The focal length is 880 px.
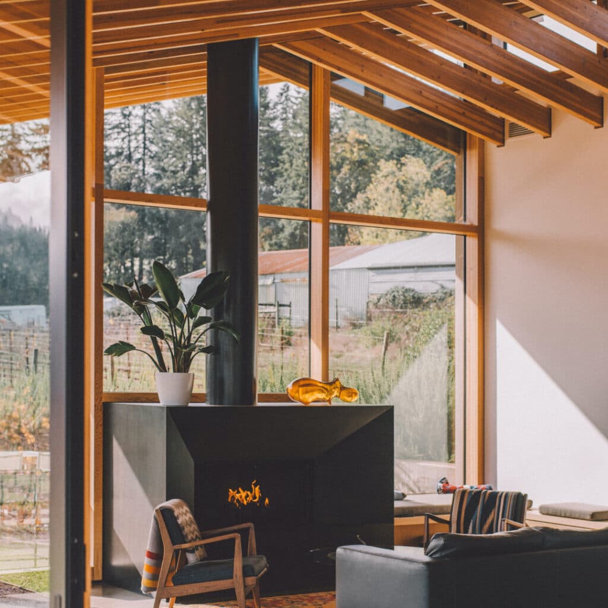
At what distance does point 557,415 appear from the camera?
7.88 metres

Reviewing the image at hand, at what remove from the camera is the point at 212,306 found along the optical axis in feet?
20.4

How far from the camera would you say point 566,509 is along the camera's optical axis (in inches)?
281

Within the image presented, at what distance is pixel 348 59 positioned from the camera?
25.4ft

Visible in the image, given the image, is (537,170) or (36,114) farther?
(537,170)

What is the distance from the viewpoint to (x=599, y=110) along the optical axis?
25.1 ft

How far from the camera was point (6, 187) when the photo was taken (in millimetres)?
1999

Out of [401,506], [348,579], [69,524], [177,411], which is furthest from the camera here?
[401,506]

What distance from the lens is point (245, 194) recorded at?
6500 millimetres

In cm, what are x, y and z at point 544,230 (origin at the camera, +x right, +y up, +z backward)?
(222, 68, -810)

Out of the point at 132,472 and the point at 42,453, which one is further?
the point at 132,472

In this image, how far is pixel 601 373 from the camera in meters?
7.55

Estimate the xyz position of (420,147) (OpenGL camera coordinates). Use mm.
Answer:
(1104, 1488, -8352)

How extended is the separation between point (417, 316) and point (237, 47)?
309 cm

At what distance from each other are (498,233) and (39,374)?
23.2 ft

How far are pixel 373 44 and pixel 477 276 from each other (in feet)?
8.38

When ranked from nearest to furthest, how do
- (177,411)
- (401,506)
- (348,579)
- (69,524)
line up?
1. (69,524)
2. (348,579)
3. (177,411)
4. (401,506)

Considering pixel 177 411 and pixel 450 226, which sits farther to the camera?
pixel 450 226

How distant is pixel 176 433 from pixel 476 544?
2609 mm

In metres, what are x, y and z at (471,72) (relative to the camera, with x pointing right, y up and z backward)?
(1.49, 2.06, -7.79)

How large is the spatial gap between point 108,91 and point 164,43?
900 millimetres

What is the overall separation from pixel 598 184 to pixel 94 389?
181 inches

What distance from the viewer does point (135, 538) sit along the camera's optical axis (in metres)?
6.20
